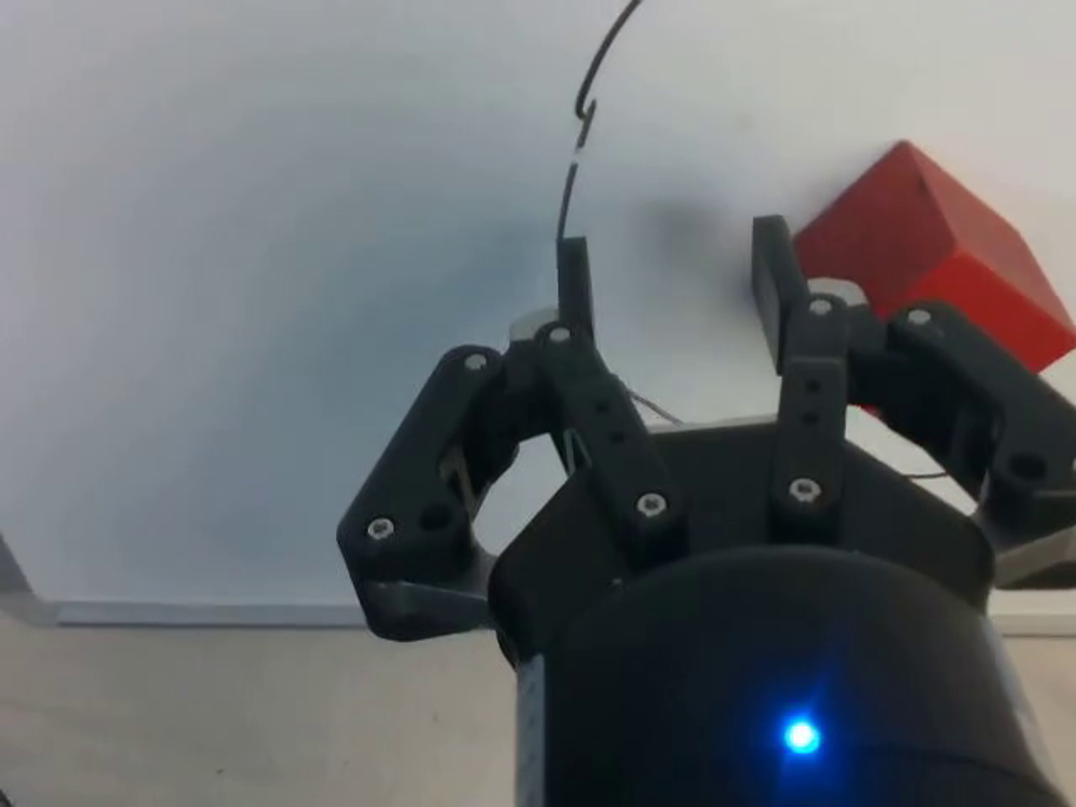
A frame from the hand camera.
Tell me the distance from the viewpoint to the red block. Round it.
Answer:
About 25 centimetres.
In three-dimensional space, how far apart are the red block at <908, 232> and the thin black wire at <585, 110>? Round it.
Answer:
About 9 centimetres apart.
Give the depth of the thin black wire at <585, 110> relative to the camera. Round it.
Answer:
Somewhere near 27 centimetres.
